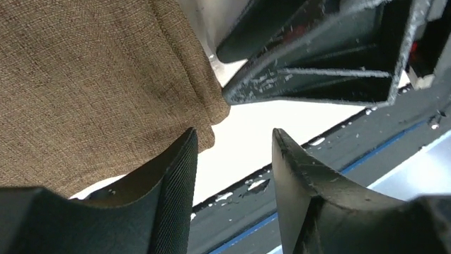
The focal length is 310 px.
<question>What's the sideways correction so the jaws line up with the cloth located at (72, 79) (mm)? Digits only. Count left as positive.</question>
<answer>78</answer>
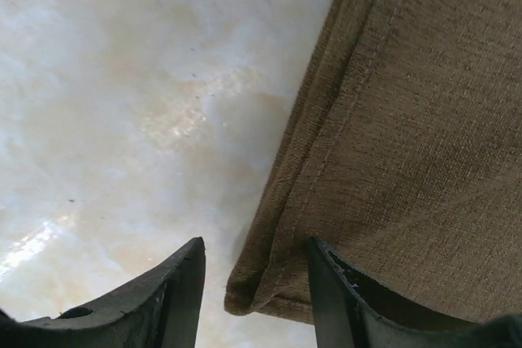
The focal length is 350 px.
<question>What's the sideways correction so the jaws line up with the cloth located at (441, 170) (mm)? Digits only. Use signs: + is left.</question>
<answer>-80</answer>
